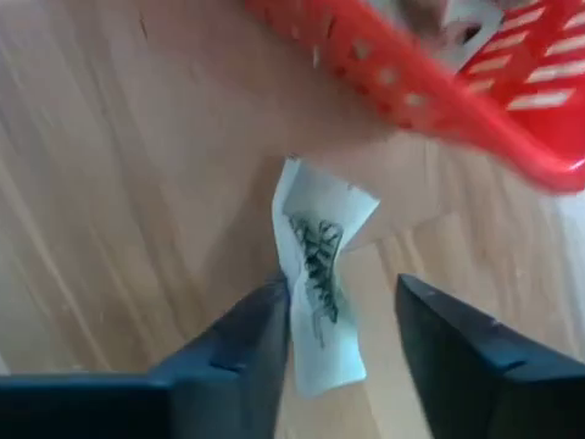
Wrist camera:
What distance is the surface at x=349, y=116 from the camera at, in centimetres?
About 11.2 centimetres.
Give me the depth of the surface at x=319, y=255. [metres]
The surface at x=319, y=255 sits about 0.112 metres away.
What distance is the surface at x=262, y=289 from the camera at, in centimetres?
9.4 centimetres from the camera.
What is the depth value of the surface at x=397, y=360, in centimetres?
It's 11.9 centimetres away.
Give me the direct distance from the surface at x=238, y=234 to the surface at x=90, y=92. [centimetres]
That's roughly 5.4 centimetres.
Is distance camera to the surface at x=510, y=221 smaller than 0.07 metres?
no
